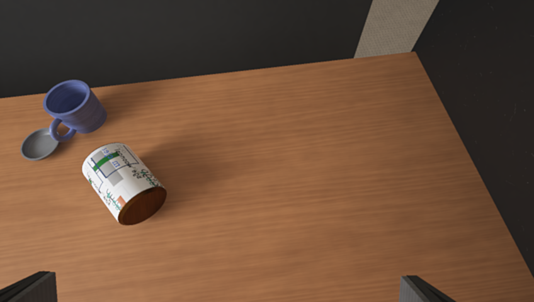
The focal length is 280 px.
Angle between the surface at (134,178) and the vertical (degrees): 62°
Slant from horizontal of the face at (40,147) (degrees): 0°
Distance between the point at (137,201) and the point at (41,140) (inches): 10.8 in
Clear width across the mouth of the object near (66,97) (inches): 2.6 in
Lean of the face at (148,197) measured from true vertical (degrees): 0°
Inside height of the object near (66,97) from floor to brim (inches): 2.3 in
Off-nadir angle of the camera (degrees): 28°
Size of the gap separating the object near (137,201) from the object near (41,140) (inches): 4.1 in
